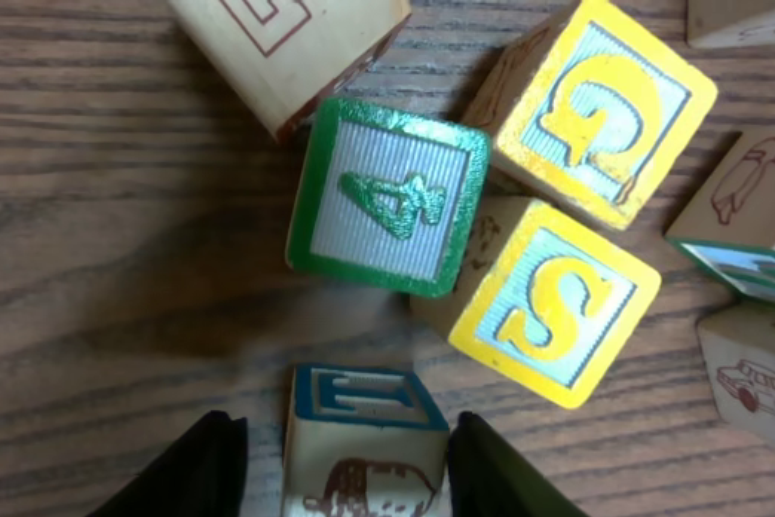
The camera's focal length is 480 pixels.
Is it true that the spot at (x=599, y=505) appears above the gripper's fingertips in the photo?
no

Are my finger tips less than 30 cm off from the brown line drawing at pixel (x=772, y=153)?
yes

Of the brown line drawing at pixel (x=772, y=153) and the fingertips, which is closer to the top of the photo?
the brown line drawing at pixel (x=772, y=153)

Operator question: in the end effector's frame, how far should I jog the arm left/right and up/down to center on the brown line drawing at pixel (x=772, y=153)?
9.5 cm right, then 4.9 cm up

